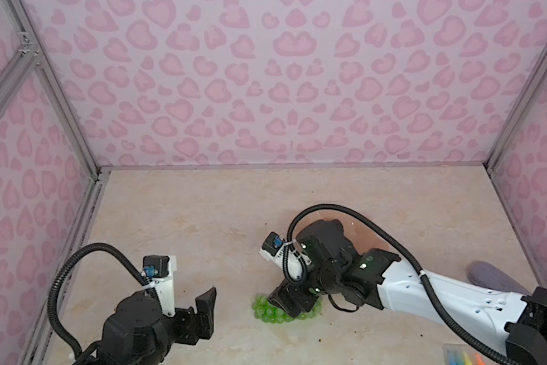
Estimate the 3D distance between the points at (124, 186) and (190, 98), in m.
0.33
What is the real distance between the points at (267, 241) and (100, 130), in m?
0.69
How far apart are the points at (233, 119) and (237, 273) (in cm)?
42.2
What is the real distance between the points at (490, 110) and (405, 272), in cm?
75.8
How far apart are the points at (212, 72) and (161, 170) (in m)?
0.35
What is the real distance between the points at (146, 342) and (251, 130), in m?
0.76
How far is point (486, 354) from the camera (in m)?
0.43
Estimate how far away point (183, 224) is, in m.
1.10
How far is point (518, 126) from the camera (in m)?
1.13
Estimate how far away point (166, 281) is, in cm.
62.4
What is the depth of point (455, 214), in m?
1.12
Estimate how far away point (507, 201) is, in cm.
120.3
